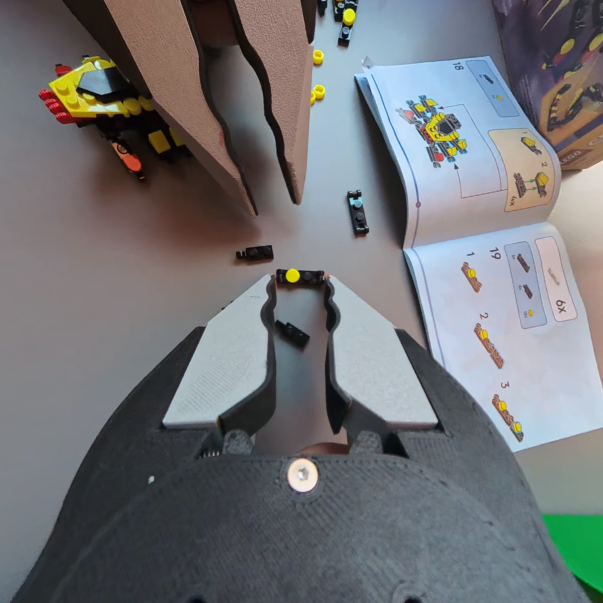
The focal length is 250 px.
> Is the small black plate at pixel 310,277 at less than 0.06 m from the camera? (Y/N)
N
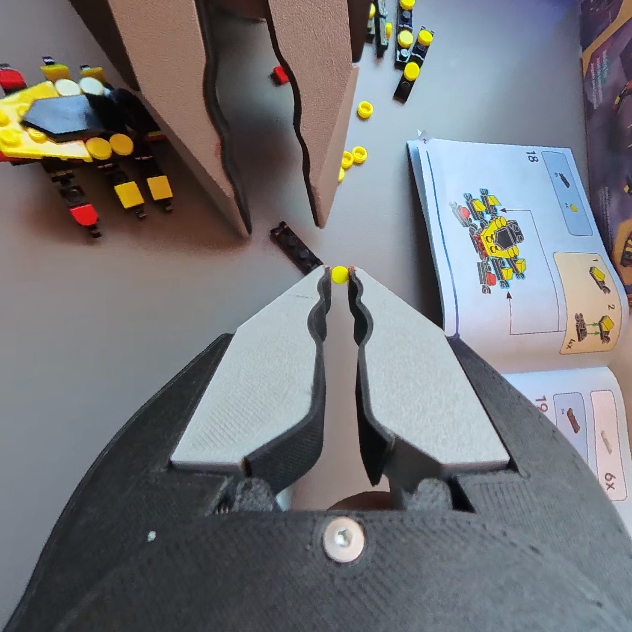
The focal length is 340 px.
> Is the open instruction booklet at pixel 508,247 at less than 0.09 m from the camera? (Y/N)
N
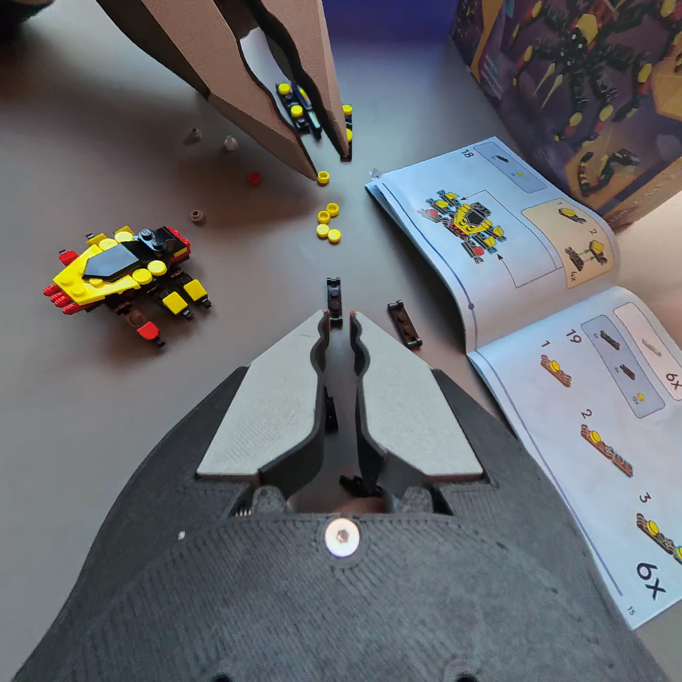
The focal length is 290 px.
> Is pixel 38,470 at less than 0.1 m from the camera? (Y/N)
N
